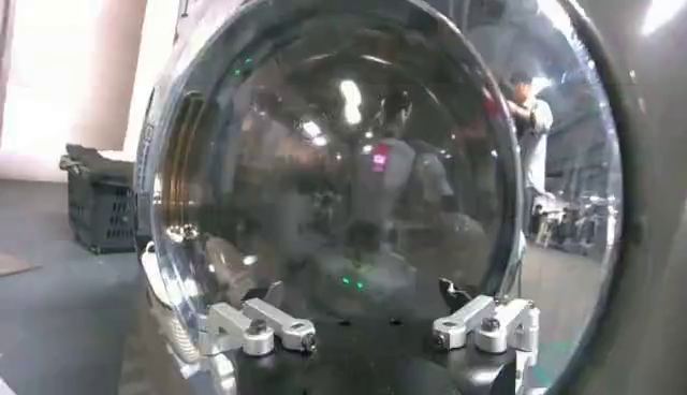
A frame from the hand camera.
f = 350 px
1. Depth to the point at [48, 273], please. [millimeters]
Depth: 1239 millimeters.
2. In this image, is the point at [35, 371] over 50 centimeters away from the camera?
yes
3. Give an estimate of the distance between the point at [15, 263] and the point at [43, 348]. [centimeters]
Around 57.4 centimeters.
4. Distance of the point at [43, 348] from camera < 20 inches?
no
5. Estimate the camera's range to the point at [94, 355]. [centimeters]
Approximately 89.7 centimeters.
